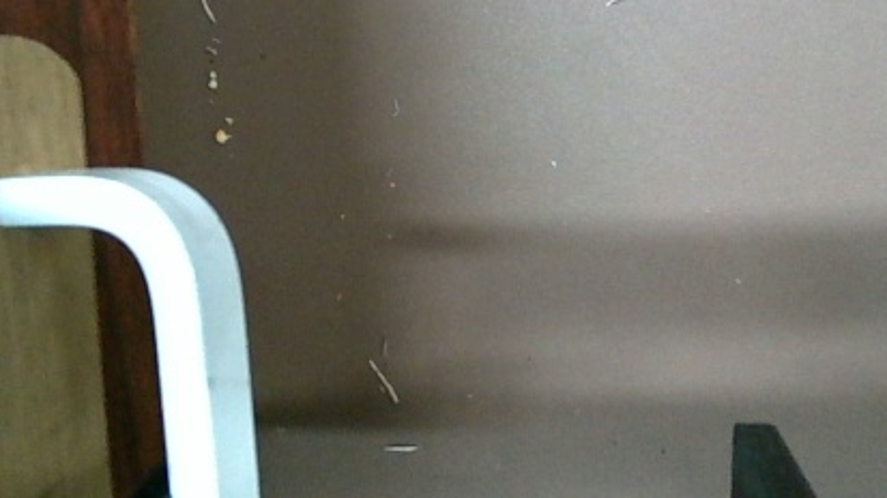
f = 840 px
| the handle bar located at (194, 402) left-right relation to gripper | left |
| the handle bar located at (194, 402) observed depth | 4.6 inches |
